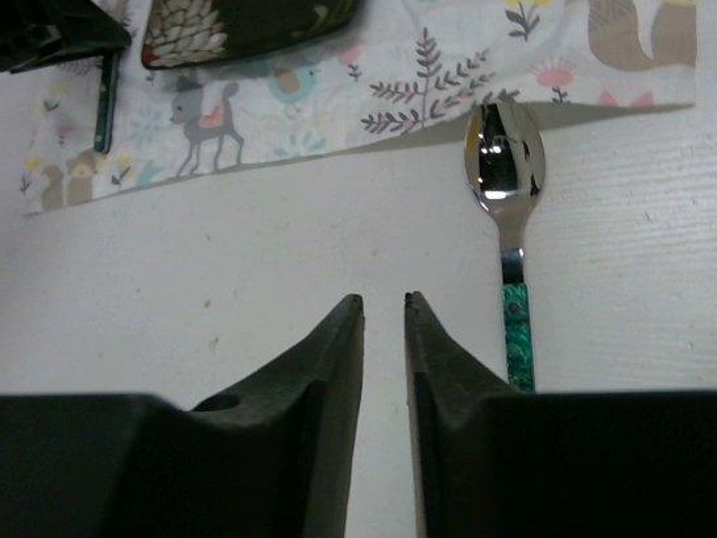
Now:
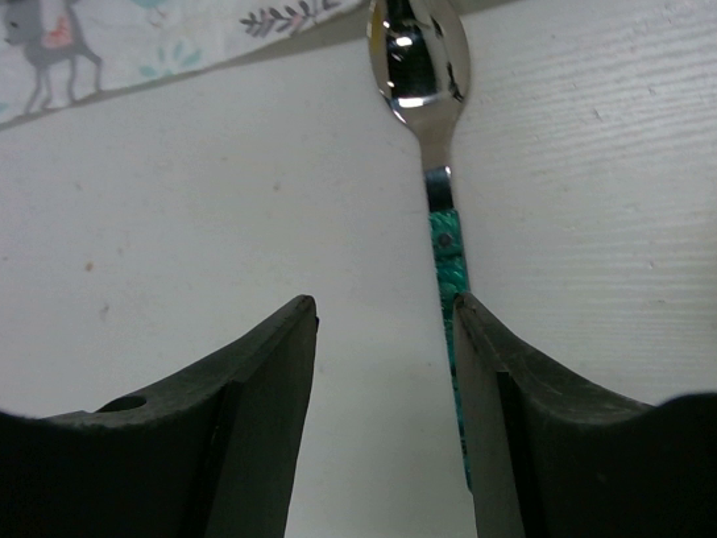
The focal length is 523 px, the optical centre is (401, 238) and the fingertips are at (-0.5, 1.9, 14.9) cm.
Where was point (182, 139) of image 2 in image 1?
[301, 207]
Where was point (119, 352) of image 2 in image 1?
[221, 378]
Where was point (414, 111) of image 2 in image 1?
[497, 202]
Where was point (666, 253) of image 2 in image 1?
[703, 337]
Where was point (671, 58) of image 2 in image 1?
[711, 177]
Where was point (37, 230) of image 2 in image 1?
[169, 269]
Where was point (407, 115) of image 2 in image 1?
[491, 205]
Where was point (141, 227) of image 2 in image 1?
[256, 275]
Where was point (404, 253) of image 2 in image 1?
[478, 317]
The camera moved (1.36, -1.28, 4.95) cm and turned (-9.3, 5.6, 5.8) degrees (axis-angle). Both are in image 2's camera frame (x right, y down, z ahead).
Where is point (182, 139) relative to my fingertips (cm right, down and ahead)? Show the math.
Same point in image 1: (301, 207)
Lens distortion: small
Corrected for the turn = (301, 207) rotated by (9.3, -5.6, -5.8) degrees = (237, 132)
Parallax in x = 237 − 182 = 55 px
Pixels from centre = 237 − 401 = -164 px
Depth = (focal length × move right − pixels from centre × move ahead) ÷ parallax = (523 × 1.36 − (-164) × 4.95) ÷ 55 = (711.28 − (-811.8)) ÷ 55 = 1523.08 ÷ 55 = 27.7 cm
Right of the camera ≈ -11.7 cm
Down from the camera ≈ -5.3 cm
Offset = (right, down, depth) − fingertips = (-11.7, -5.3, 27.7) − (-0.5, 1.9, 14.9) = (-11.2, -7.2, 12.8) cm
Would the fingertips close on that exact spot? no
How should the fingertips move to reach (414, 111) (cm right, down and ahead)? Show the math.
Same point in image 1: (497, 202)
Lens distortion: small
Corrected for the turn = (497, 202) rotated by (9.3, -5.6, -5.8) degrees = (438, 109)
Parallax in x = 438 − 414 = 24 px
Pixels from centre = 438 − 401 = 37 px
Depth = (focal length × move right − pixels from centre × move ahead) ÷ parallax = (523 × 1.36 − 37 × 4.95) ÷ 24 = (711.28 − 183.15) ÷ 24 = 528.13 ÷ 24 = 22.0 cm
Right of the camera = (x − centre x) × depth ÷ focal length = (414 − 401) × 22.0 ÷ 523 = 0.5 cm
Down from the camera = (y − centre y) × depth ÷ focal length = (111 − 238) × 22.0 ÷ 523 = -5.3 cm
Offset = (right, down, depth) − fingertips = (0.5, -5.3, 22.0) − (-0.5, 1.9, 14.9) = (1.0, -7.2, 7.1) cm
Would the fingertips close on that exact spot? no
